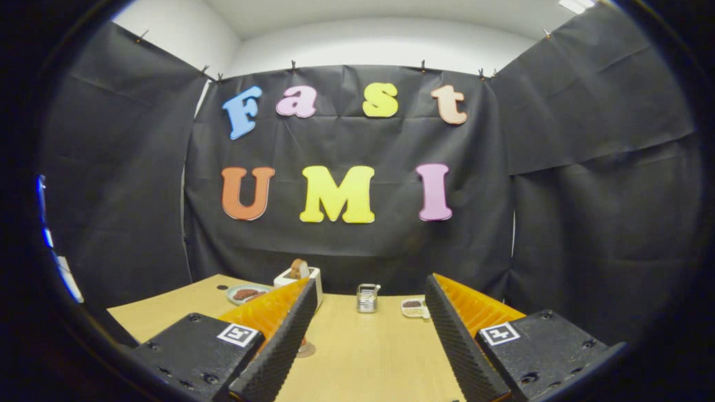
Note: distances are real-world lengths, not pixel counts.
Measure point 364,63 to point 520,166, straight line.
~1347 mm.
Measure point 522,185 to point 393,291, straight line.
~893 mm.
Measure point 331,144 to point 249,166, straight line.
~488 mm.
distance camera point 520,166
~956 mm.
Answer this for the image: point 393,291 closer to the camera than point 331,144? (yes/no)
Yes.
